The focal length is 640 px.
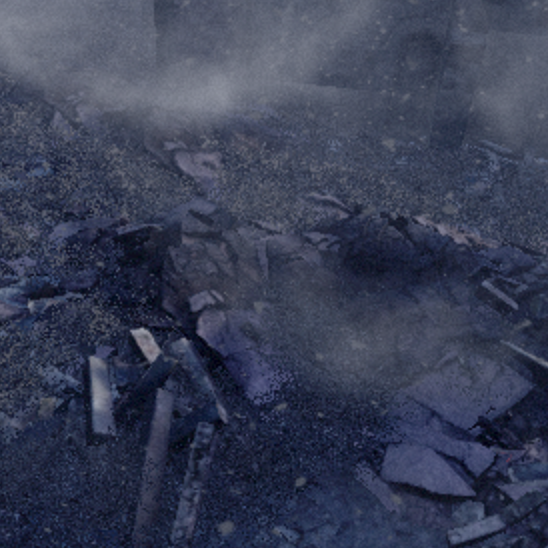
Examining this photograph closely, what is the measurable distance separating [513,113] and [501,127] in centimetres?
35

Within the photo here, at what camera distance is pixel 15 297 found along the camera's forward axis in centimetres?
770

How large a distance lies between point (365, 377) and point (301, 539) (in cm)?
200

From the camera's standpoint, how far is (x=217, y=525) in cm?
510

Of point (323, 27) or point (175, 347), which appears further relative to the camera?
point (323, 27)

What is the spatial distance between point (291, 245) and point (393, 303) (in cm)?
157

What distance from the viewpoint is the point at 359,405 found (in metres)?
5.94

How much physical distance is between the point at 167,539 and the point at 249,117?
9.58 m

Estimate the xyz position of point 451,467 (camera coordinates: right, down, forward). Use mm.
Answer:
(1602, 1746, 5412)

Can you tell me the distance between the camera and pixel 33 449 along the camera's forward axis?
5.41 metres

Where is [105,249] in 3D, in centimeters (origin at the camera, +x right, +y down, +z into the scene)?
(-198, -22, 828)

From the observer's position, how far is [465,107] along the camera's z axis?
11.8 m

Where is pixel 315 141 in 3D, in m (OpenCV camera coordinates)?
(0.84, -2.31, 12.17)

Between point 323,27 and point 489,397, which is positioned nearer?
point 489,397

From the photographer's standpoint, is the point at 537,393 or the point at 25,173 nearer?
the point at 537,393

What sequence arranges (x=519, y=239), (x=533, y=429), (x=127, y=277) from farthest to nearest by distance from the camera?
(x=519, y=239) → (x=127, y=277) → (x=533, y=429)

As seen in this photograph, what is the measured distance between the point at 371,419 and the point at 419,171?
6320 mm

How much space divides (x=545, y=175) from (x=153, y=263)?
26.4 feet

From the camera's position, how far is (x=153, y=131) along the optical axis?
10.7 metres

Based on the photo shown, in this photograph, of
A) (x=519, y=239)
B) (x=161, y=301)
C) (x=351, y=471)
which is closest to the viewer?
(x=351, y=471)

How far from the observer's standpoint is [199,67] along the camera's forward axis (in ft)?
43.2

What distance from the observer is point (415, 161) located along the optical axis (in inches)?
475

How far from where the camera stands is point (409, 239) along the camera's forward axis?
8.33 meters
